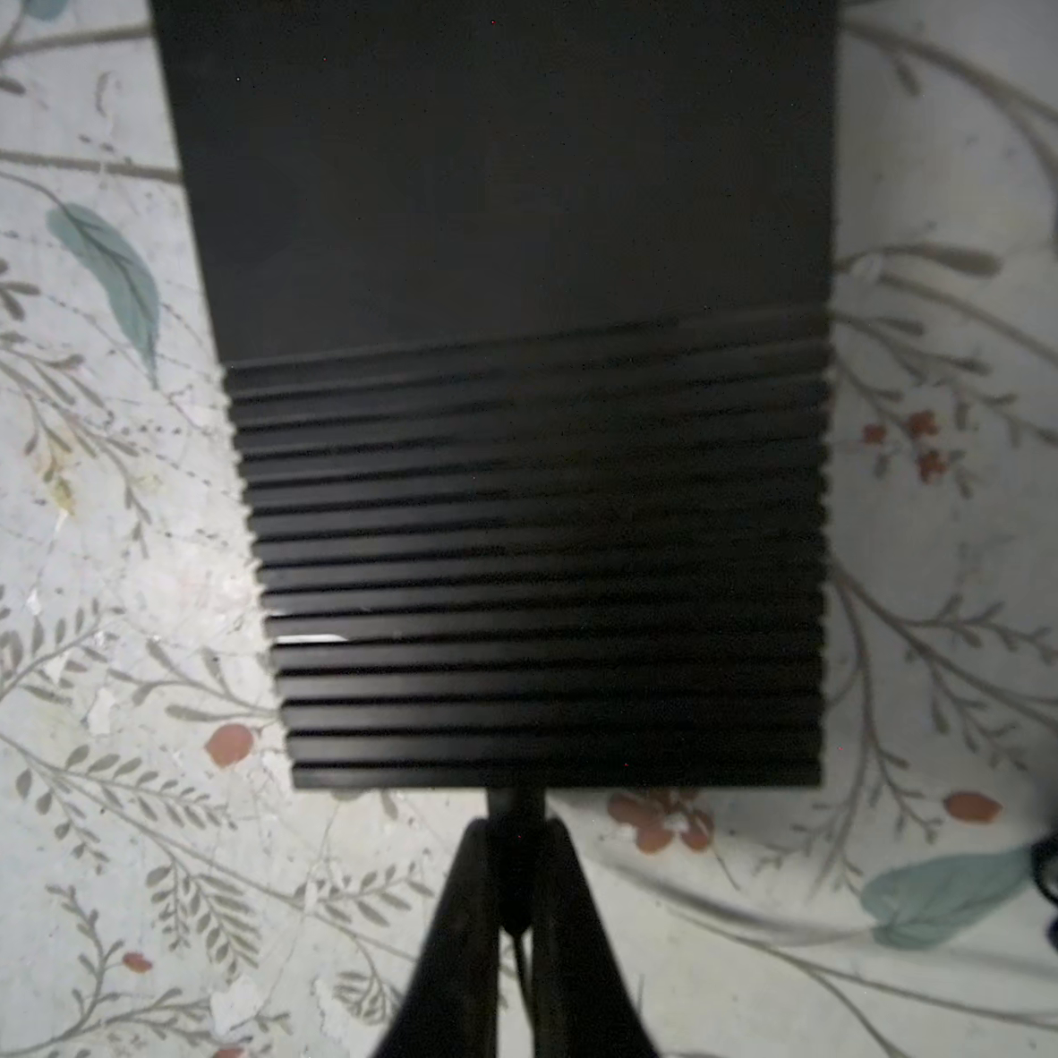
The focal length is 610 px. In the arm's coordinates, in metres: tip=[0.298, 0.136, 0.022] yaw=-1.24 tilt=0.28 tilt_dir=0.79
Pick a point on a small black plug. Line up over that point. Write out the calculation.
Small black plug: pixel (513, 806)
Where the gripper would land: (521, 790)
Gap right in the picture ≈ 0.001 m
Gap up in the picture ≈ 0.013 m (measured parallel to the ground, though from here the point appears below the landing spot)
Picture right, in the arm's axes = (cos(yaw), sin(yaw)) = (cos(-1.24), sin(-1.24)) = (0.325, -0.946)
Picture up, in the arm's axes = (-sin(yaw), cos(yaw)) = (0.946, 0.325)
Move = gap right × picture right + gap up × picture up = 0.001 × (0.325, -0.946) + 0.013 × (0.946, 0.325) = (0.013, 0.003) m
New position = tip + move = (0.298, 0.136) + (0.013, 0.003) = (0.311, 0.139) m
Distance to move = √(0.013² + 0.003²) = 0.013 m
Lined up before moving (within 0.02 m)? 0.013 < 0.02, so yes
